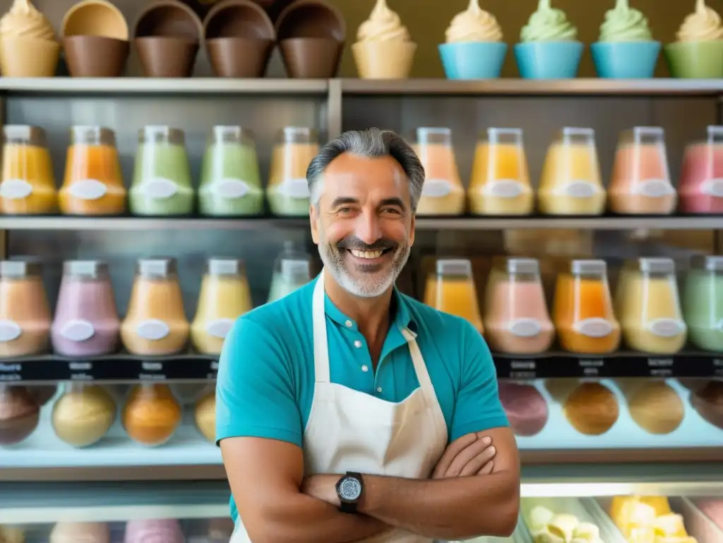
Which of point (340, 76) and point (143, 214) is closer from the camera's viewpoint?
point (143, 214)

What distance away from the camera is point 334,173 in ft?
4.13

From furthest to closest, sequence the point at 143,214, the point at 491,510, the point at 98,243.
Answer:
the point at 98,243 > the point at 143,214 > the point at 491,510

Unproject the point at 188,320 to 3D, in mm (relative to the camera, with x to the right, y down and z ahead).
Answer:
(-517, 147, 2188)

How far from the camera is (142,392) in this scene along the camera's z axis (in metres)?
1.94

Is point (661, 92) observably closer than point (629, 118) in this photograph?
Yes

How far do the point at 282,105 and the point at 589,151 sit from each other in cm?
93

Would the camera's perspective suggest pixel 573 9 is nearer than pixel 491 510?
No

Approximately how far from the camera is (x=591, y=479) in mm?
1953

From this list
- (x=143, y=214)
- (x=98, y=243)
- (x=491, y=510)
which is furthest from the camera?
(x=98, y=243)

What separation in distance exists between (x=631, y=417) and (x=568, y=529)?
39 cm

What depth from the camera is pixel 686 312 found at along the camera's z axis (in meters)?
2.00

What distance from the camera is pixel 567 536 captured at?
184cm

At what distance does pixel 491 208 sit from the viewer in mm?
1906

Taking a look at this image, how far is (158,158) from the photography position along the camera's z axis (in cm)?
186

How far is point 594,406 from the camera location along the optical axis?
200cm

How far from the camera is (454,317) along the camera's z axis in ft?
4.69

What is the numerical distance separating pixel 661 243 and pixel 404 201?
4.45 feet

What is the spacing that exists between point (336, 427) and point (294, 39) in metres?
1.07

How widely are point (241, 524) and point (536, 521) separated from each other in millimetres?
916

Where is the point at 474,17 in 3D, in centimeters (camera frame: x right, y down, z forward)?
(30, -66, 191)

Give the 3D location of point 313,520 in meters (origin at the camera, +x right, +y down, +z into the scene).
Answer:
(-0.08, 0.39, 1.15)

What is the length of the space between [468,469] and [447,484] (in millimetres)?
60
